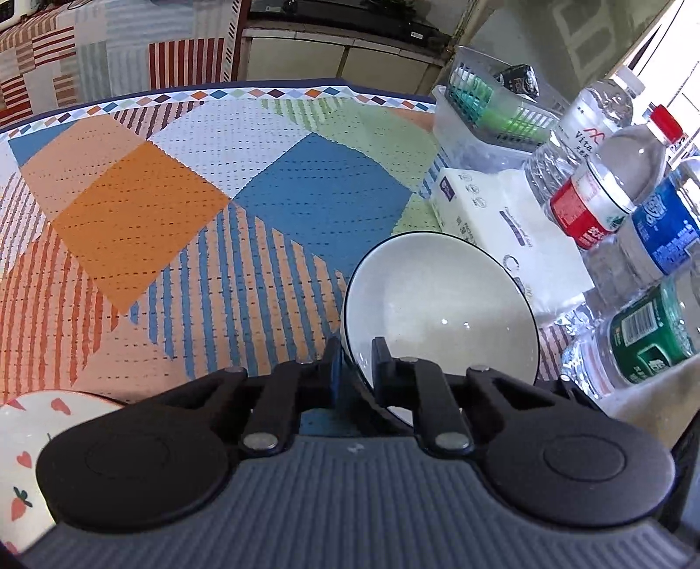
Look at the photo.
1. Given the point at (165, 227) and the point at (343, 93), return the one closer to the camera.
The point at (165, 227).
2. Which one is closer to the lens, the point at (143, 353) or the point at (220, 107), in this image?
The point at (143, 353).
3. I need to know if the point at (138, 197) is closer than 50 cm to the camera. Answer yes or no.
Yes.
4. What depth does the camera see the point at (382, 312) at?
17.7 cm.
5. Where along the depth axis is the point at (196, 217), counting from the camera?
22.6 cm.
